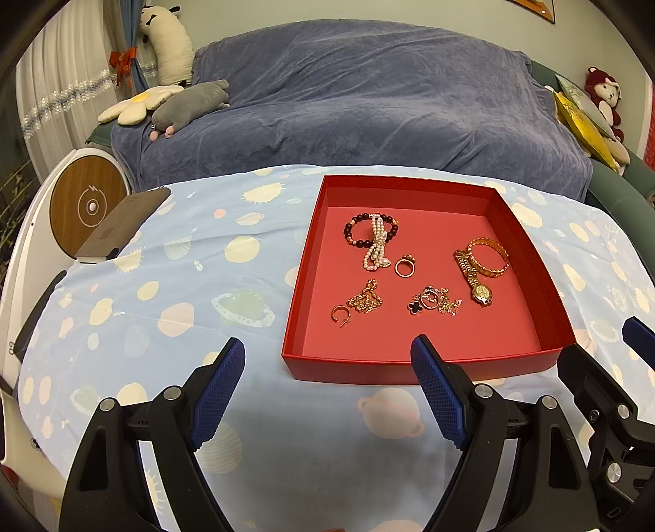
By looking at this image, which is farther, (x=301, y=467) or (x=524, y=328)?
(x=524, y=328)

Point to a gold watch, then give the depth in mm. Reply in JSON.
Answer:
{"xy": [475, 282], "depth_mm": 236}

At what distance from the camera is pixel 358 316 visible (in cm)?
22.5

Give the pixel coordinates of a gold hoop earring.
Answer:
(339, 314)

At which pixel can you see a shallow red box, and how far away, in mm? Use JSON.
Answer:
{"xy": [528, 262], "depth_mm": 212}

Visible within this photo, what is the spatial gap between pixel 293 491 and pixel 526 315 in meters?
0.268

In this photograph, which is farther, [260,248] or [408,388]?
[260,248]

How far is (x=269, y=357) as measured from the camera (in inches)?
7.96

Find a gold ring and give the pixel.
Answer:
(405, 266)

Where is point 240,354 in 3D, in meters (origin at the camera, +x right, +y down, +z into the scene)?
(-0.039, 0.035, 0.103)

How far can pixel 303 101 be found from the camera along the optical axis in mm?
920

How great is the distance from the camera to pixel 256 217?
33.8 cm

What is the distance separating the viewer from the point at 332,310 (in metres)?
0.227

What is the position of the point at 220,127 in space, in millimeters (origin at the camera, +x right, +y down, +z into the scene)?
(-417, -567, 788)

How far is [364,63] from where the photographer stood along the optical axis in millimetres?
868

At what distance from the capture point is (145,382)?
0.181 metres

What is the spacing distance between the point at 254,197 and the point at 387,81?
995 mm

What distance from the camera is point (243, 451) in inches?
5.81

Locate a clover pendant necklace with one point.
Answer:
(432, 302)

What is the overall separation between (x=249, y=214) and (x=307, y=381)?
251 millimetres

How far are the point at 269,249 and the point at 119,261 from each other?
0.251 meters

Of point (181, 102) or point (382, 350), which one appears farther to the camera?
point (181, 102)

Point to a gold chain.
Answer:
[365, 302]
